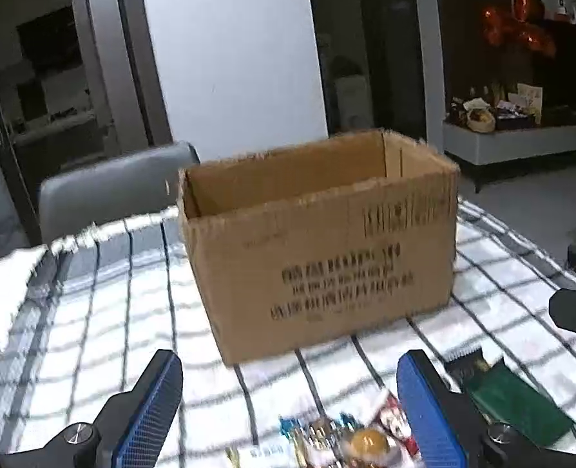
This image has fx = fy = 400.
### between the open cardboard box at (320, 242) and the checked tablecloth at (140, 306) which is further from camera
the checked tablecloth

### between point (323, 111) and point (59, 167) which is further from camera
point (59, 167)

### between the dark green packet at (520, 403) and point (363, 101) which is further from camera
point (363, 101)

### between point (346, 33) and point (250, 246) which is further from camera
point (346, 33)

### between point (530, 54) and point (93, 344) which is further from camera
point (530, 54)

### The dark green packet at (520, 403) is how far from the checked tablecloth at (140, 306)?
42.2 cm

